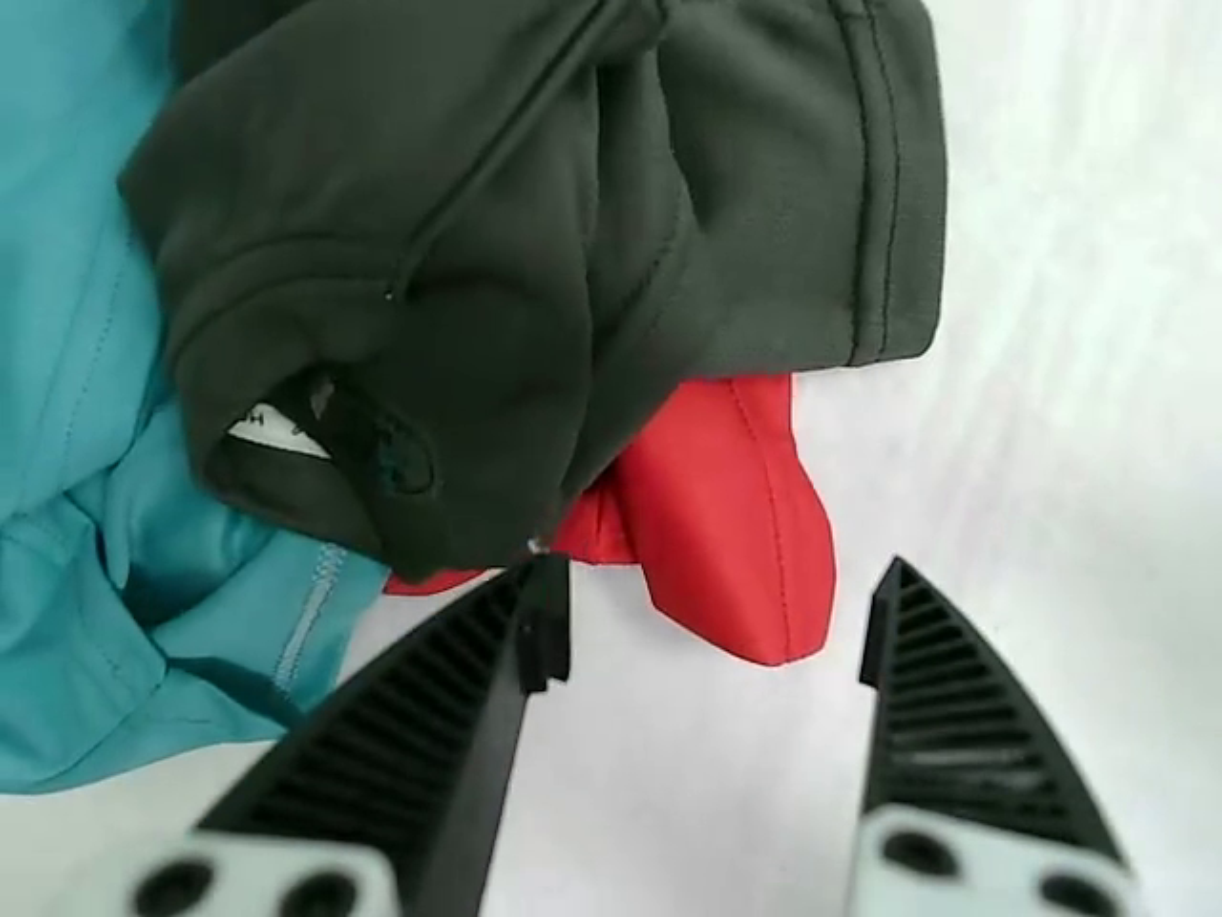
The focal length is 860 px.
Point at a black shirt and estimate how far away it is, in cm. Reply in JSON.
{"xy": [575, 249], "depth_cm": 14.9}
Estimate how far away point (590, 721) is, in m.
0.226
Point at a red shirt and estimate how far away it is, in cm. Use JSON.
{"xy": [726, 518], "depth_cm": 18.9}
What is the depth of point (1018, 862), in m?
0.073
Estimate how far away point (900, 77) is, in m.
0.177
